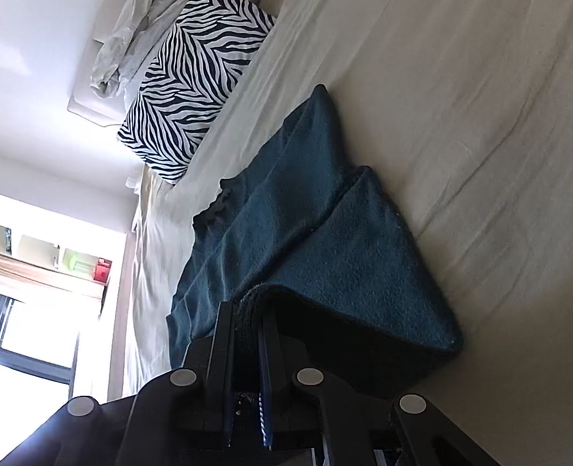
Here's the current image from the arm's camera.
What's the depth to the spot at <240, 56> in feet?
about 2.5 feet

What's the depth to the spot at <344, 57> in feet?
about 1.3 feet

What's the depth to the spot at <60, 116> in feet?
about 6.2 feet

